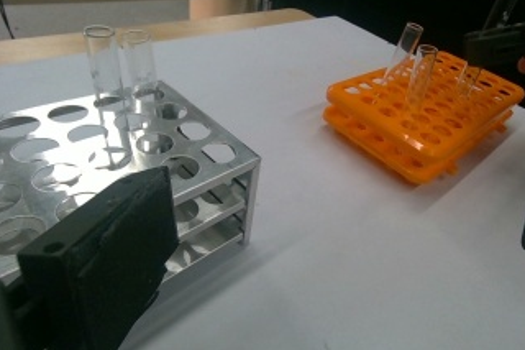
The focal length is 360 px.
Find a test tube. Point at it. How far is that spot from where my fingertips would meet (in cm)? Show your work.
Where the fingertips would meet: pixel (343, 179), depth ≈ 11.2 cm
Test tube: pixel (136, 38), depth ≈ 19.7 cm
Ahead = object depth - fingertip depth = 19.7 - 11.2 = 8.5 cm
Right of the fingertips ≈ -10.7 cm
Down from the fingertips ≈ -7.7 cm
Total distance = √(ahead² + right² + down²) = √(8.5² + (-10.7)² + (-7.7)²) = 15.7 cm
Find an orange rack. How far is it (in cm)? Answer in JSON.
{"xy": [420, 135], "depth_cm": 30.5}
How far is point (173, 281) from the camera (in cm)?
21.0
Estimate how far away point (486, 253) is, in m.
0.279
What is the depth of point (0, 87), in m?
0.314
